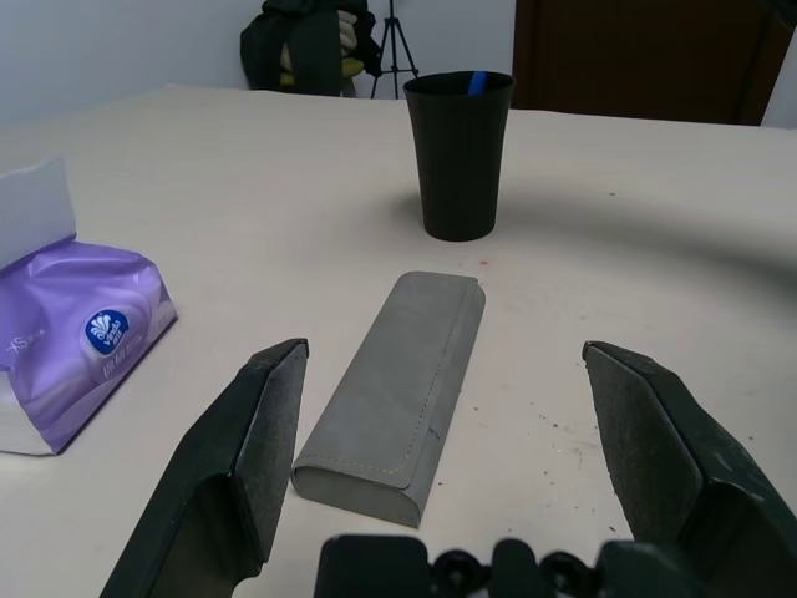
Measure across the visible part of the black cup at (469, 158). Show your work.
Actual size ≈ 12.9 cm
Edge pixels: (457, 72), (480, 236)
Size in the image = √((480 − 457)² + (236 − 72)²) = 166 px
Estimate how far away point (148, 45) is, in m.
1.423
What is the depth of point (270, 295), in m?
0.347
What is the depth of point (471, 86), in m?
0.370
